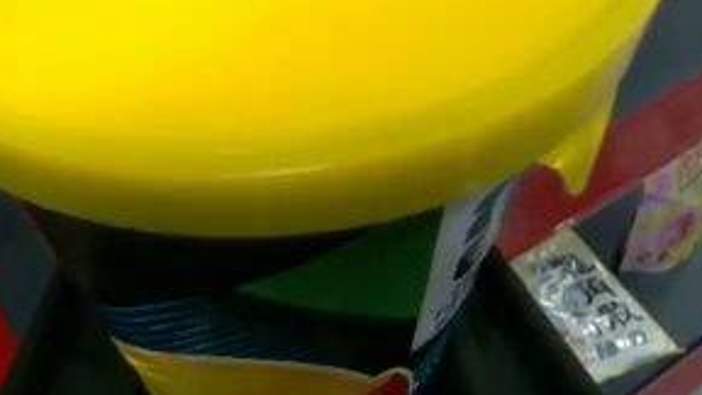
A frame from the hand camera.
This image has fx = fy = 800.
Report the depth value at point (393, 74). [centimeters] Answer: 5.1 cm
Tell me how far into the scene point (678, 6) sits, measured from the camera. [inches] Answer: 21.9 in
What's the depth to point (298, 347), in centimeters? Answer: 6.8 cm
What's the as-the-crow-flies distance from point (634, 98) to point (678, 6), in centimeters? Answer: 11.7 cm
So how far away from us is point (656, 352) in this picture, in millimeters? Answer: 854 mm
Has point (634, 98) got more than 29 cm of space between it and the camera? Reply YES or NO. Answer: YES
